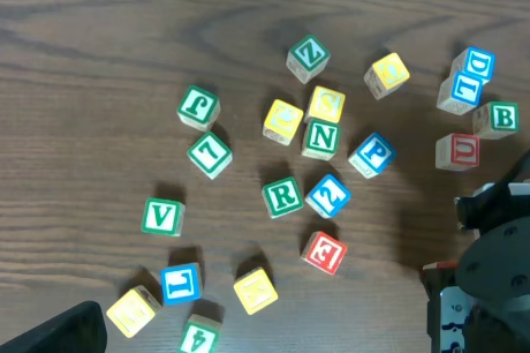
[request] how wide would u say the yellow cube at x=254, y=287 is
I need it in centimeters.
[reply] 3.0 centimeters
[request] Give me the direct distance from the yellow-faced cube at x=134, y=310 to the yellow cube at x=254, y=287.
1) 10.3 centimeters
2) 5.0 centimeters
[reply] 1) 10.3 centimeters
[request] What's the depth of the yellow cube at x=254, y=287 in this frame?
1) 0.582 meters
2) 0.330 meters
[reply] 2) 0.330 meters
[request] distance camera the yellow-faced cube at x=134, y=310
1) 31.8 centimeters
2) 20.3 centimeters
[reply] 1) 31.8 centimeters
